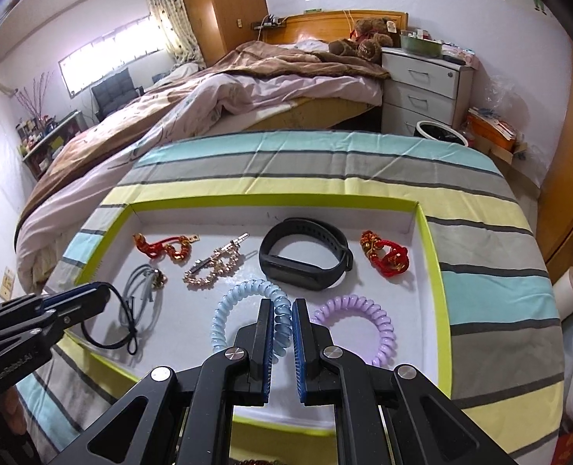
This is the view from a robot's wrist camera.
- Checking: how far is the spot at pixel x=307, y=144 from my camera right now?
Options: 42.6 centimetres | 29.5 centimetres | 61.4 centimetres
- 29.5 centimetres
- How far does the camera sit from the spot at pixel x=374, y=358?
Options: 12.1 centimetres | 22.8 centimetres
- 12.1 centimetres
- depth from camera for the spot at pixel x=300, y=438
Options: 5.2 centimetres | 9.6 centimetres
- 9.6 centimetres
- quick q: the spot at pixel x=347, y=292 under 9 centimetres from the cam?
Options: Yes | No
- No
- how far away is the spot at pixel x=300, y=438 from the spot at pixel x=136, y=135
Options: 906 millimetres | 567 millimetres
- 906 millimetres
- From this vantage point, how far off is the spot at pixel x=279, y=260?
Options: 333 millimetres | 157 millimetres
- 157 millimetres
